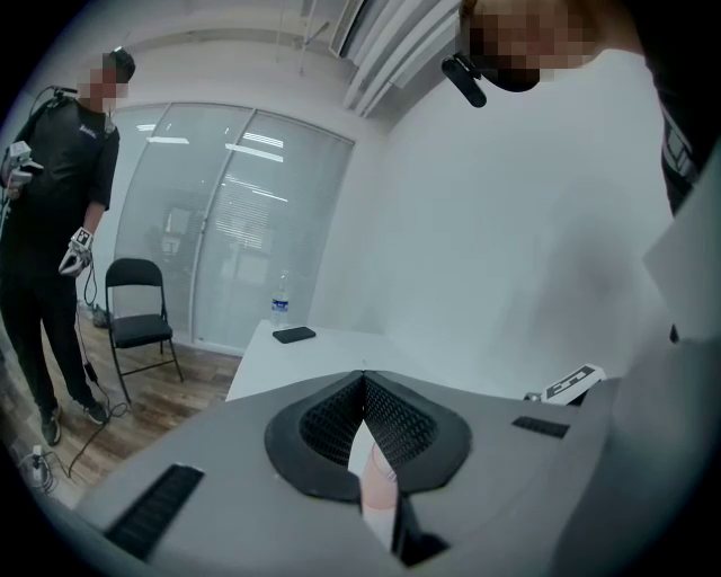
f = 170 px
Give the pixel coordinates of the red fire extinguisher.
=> No red fire extinguisher in this image.
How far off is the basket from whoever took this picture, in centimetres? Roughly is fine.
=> Can't see any basket.
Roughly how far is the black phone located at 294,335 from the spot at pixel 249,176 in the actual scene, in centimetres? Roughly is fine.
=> 151 cm.
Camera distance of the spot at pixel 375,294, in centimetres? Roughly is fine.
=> 110 cm.
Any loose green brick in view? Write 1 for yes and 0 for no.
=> 0
